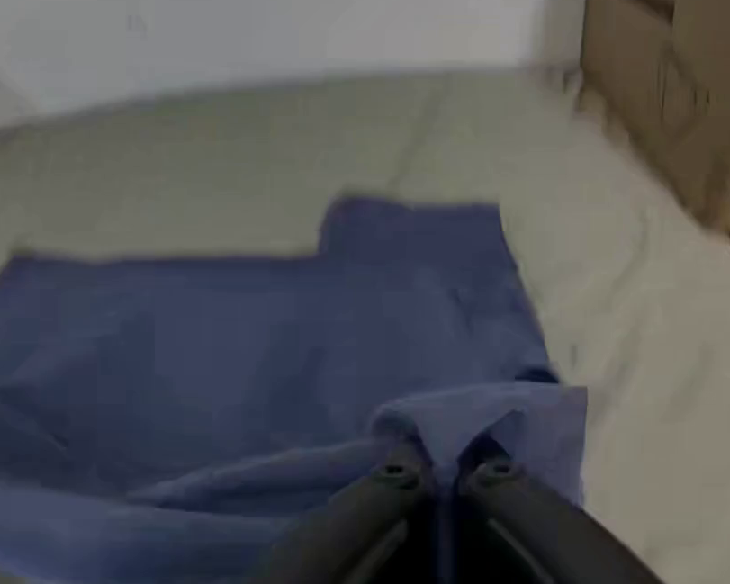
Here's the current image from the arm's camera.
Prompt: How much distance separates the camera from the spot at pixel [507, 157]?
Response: Approximately 648 mm

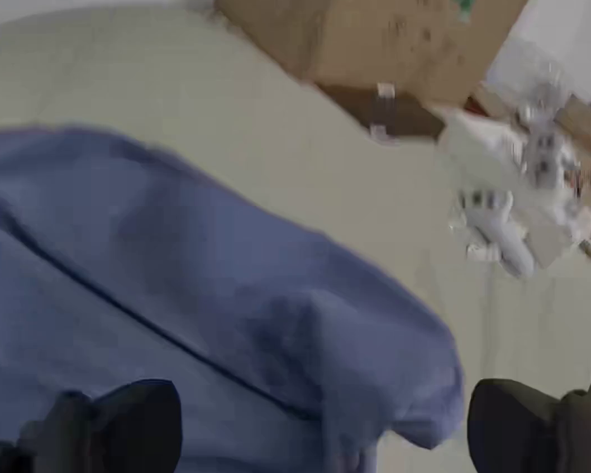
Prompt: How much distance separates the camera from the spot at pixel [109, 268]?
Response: Approximately 183 mm

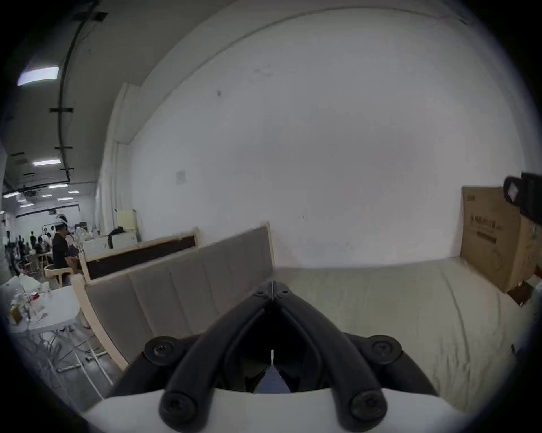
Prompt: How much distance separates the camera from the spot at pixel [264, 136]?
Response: Approximately 1186 mm

